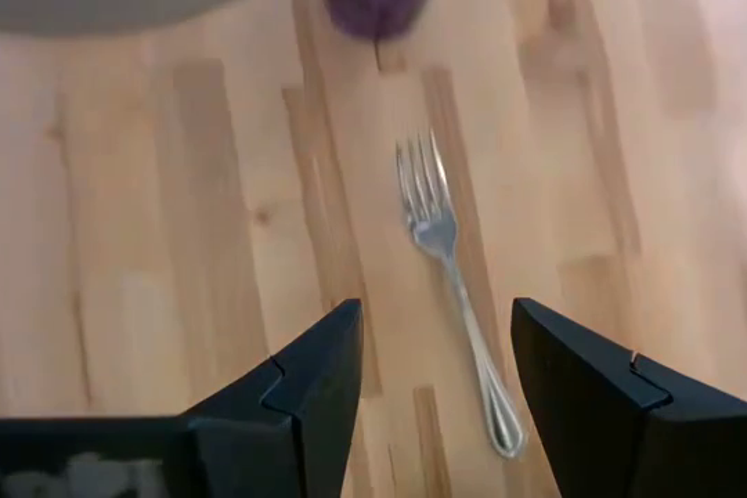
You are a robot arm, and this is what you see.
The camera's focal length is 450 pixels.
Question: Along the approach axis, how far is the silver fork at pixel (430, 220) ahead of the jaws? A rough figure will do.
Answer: approximately 0.16 m

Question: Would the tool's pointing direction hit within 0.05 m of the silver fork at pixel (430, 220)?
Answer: yes

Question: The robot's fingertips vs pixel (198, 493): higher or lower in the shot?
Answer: higher

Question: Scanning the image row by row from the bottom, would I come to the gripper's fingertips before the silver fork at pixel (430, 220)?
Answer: yes

